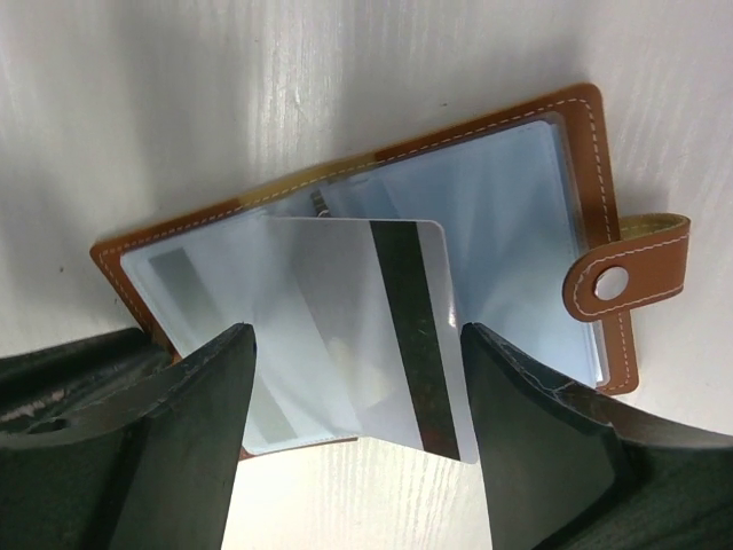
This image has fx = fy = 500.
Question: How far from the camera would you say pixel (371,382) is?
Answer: I'd estimate 15.9 centimetres.

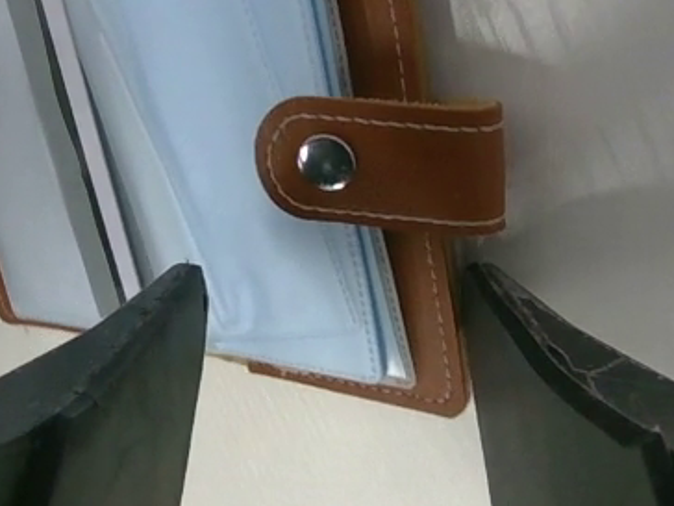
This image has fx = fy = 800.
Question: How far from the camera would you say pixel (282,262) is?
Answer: I'd estimate 16.3 centimetres.

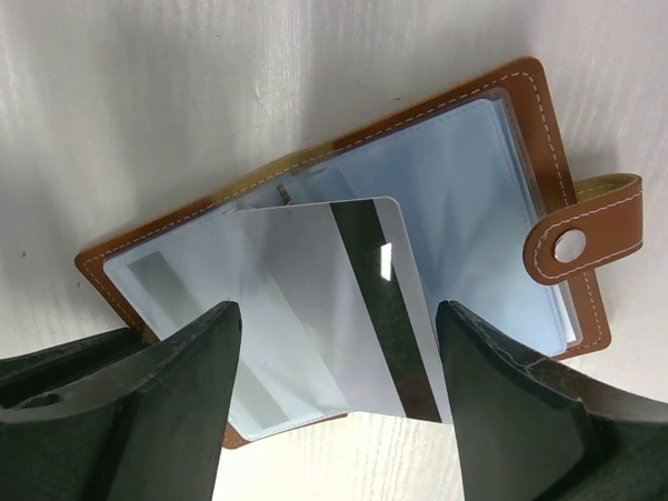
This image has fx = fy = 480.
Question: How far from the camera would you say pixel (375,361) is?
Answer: I'd estimate 16.0 centimetres.

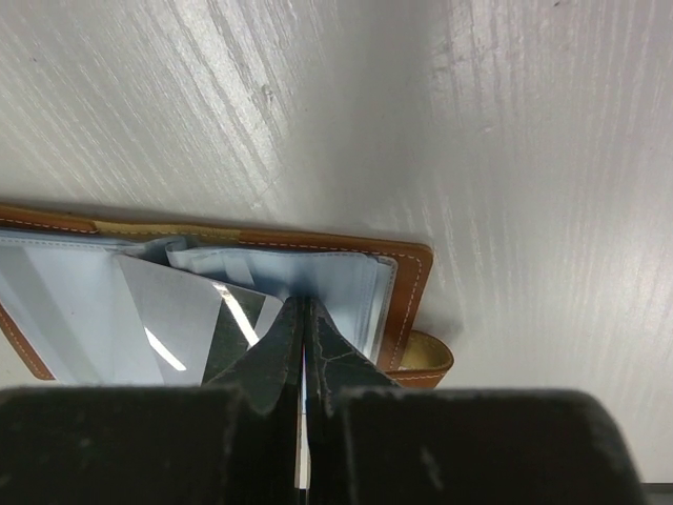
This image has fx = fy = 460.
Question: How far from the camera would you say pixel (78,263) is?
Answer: I'd estimate 14.8 centimetres.

